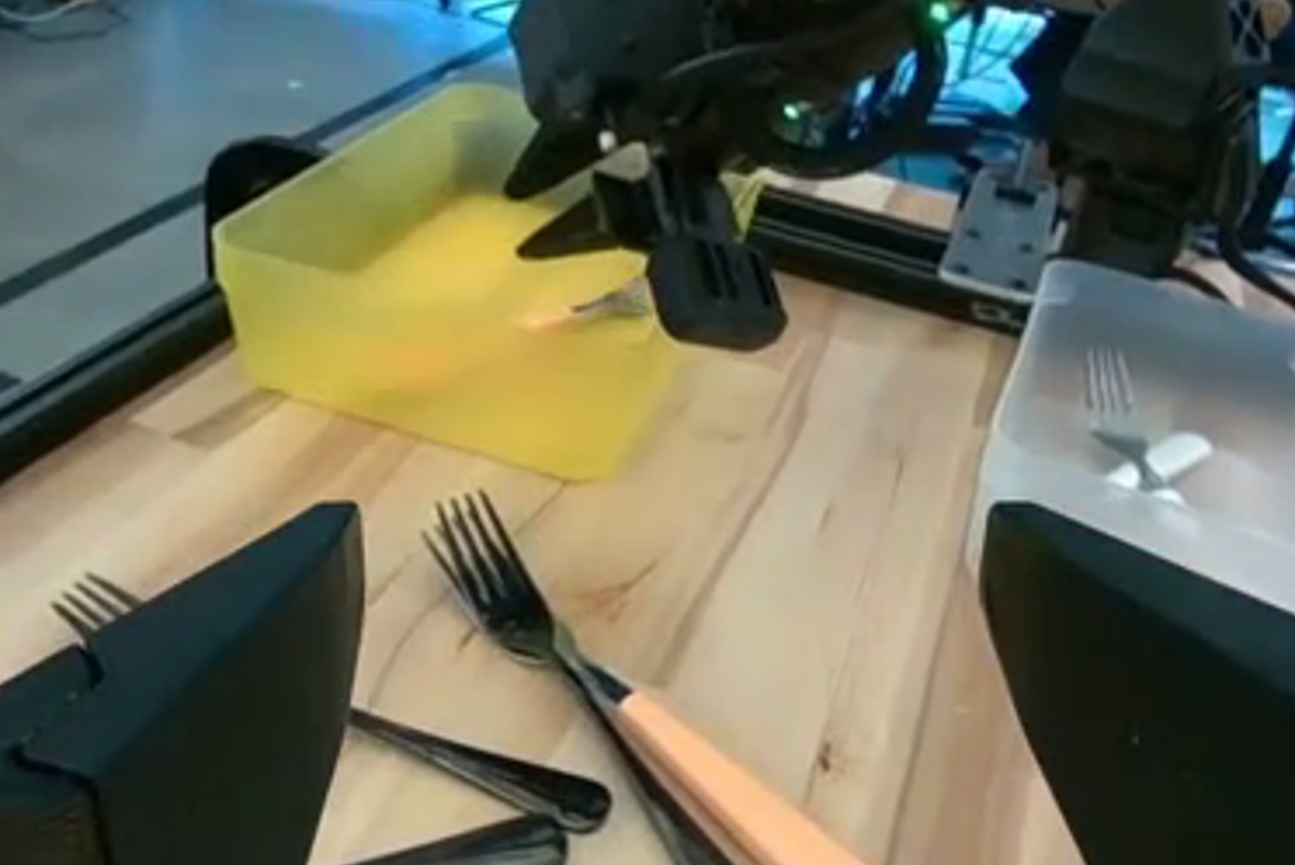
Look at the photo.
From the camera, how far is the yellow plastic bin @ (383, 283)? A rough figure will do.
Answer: 0.56 metres
